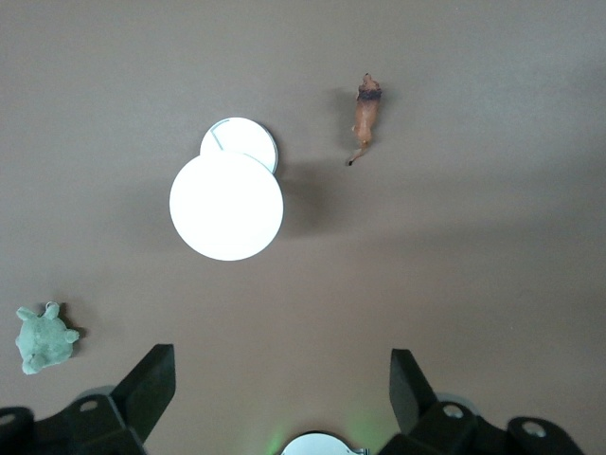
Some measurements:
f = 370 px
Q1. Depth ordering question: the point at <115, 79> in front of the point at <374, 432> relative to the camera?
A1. Yes.

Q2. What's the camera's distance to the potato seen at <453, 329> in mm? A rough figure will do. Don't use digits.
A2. Potato not found.

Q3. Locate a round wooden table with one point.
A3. Not found.

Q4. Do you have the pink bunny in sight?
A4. No.

